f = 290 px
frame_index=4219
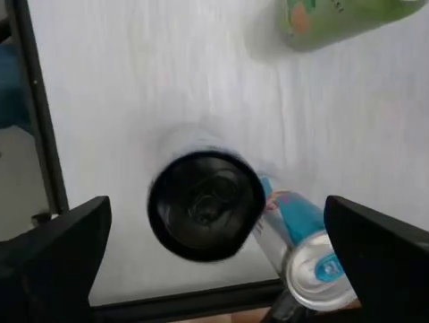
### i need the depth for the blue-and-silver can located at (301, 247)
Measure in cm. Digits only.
17.5

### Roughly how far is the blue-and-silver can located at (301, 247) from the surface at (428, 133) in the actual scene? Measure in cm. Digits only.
24.2

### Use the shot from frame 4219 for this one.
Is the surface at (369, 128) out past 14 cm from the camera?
Yes.

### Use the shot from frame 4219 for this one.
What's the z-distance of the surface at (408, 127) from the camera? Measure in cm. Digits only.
31.8

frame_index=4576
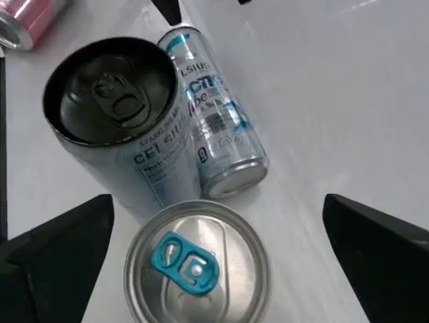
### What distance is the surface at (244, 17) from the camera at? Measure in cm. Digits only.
37.7

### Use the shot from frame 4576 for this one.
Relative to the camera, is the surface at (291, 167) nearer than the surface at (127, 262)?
No.

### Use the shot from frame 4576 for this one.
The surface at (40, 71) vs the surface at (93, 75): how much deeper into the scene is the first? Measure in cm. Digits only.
22.5

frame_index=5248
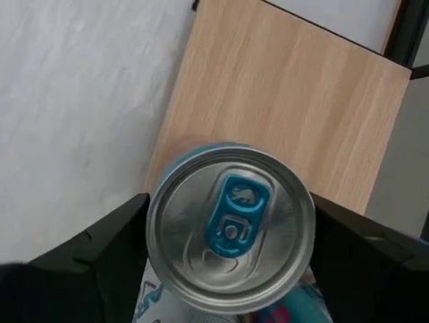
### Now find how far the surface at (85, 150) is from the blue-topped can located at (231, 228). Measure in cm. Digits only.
19.5

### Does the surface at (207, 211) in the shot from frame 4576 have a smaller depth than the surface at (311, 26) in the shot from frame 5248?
Yes.

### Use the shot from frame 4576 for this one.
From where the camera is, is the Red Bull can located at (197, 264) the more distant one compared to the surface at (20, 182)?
No.

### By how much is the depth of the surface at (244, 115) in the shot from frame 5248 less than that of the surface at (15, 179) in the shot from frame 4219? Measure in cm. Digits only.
66.2

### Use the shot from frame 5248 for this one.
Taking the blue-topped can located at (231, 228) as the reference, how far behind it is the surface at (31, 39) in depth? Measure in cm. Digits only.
13.3

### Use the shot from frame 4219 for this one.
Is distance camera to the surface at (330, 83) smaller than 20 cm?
No.

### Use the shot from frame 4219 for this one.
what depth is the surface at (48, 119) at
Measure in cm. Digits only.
26.7

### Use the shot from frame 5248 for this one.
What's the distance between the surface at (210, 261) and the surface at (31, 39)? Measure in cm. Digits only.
23.7

